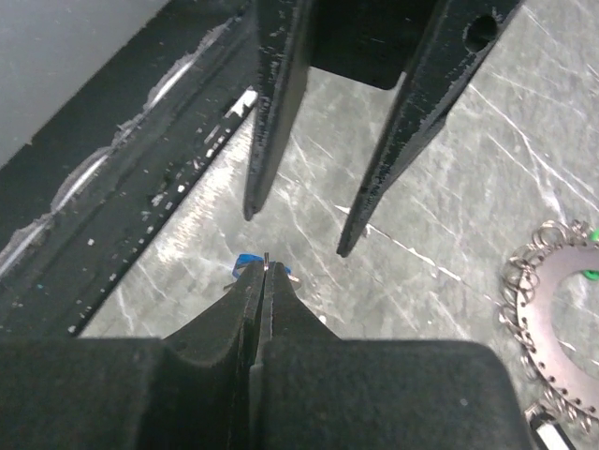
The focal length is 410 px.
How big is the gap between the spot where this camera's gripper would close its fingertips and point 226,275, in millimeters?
148

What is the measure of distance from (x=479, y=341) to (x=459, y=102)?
0.704 ft

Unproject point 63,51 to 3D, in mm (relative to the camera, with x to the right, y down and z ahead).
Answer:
(-195, -143, 322)

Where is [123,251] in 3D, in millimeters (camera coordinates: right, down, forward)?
(-125, 19, 282)

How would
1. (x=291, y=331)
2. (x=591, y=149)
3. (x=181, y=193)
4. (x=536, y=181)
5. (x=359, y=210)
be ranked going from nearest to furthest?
(x=291, y=331), (x=359, y=210), (x=181, y=193), (x=536, y=181), (x=591, y=149)

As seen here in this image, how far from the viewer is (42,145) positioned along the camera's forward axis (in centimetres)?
29.2

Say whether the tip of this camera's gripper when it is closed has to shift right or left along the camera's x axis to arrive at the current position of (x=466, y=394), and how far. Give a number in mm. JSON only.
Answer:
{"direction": "right", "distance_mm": 25}

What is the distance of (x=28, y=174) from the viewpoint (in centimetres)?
28.3

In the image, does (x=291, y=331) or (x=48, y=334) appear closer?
(x=291, y=331)

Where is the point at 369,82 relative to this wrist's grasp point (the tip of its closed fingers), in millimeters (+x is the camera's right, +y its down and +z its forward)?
(43, -81, 30)

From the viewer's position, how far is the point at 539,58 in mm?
423

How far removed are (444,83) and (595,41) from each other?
0.455 m

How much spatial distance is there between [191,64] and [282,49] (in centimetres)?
24.4

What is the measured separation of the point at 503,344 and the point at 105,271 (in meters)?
0.296

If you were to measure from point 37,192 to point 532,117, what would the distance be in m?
0.431

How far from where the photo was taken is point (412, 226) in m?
0.331

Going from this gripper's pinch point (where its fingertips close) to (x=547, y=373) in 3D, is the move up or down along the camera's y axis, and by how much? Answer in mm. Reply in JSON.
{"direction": "down", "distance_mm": 91}

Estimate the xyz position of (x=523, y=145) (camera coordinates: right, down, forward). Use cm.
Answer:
(20.6, -7.3, 38.0)

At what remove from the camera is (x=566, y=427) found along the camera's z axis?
29.8 centimetres

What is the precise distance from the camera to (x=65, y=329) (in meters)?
0.258

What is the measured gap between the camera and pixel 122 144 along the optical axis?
1.000 feet

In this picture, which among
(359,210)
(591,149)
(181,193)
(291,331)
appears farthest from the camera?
(591,149)

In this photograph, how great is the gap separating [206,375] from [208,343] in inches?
1.41

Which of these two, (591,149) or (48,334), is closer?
(48,334)

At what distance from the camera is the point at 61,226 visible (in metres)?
0.278

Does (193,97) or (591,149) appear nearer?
(193,97)

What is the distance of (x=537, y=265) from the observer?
33.4cm
